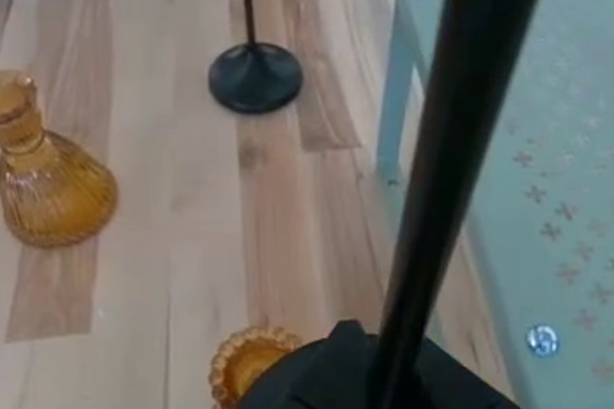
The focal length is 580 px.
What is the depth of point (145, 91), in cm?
41.6
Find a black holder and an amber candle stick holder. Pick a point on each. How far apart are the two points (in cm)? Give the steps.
Black holder: pixel (257, 69), depth ≈ 40.6 cm
Amber candle stick holder: pixel (57, 183), depth ≈ 33.0 cm
Difference across the image ≈ 13.8 cm
Depth difference = 40.6 - 33.0 = 7.6 cm
Distance = √(difference across the image² + depth difference²) = √(13.8² + 7.6²) = 15.8 cm
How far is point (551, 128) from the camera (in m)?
0.21
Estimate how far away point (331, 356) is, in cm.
8.9
